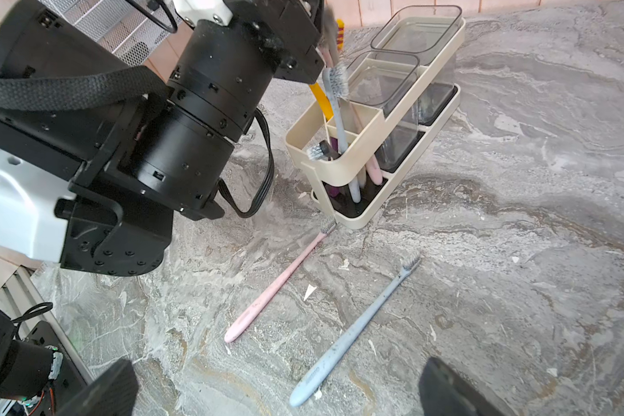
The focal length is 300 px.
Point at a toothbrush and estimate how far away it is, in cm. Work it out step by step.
Pixel: (310, 383)
Edges: (292, 406), (408, 261)
Size in the image = sqrt((408 - 292)^2 + (406 - 261)^2) = 186 px
Actual size ≈ 17.5 cm
Depth = focal length * actual size / size in the image = 300 * 17.5 / 186 = 28.2 cm
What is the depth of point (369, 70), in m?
0.345
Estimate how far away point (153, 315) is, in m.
0.418
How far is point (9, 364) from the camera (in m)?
0.370
